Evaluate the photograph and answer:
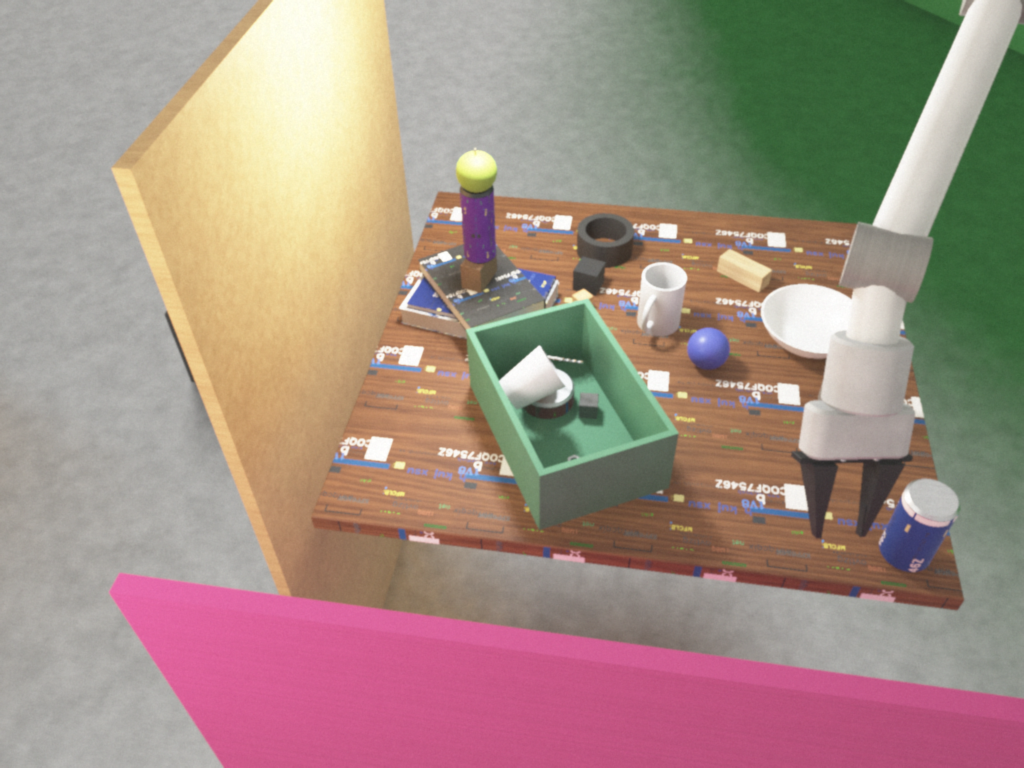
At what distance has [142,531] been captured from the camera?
7.037 feet

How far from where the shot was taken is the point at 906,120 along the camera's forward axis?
3.44m

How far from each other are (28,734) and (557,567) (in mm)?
1163

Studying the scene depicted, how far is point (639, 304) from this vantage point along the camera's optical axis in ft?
4.85

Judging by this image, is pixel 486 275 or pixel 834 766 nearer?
pixel 834 766

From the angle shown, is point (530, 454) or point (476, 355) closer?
point (530, 454)

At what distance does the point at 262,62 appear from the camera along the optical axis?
109.2 centimetres

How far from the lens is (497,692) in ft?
2.57

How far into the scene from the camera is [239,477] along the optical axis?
117.6 cm

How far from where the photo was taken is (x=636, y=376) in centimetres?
124.8

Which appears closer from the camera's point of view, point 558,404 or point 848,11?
point 558,404

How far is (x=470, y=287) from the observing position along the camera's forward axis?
1.46 metres

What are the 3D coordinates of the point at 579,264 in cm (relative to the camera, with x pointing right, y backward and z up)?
(11.9, -155.0, 21.1)

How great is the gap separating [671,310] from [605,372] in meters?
0.18

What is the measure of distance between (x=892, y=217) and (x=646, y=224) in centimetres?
94.9

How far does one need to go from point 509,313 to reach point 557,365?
0.12 m

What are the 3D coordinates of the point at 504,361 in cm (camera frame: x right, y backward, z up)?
(-1.2, -138.7, 3.6)
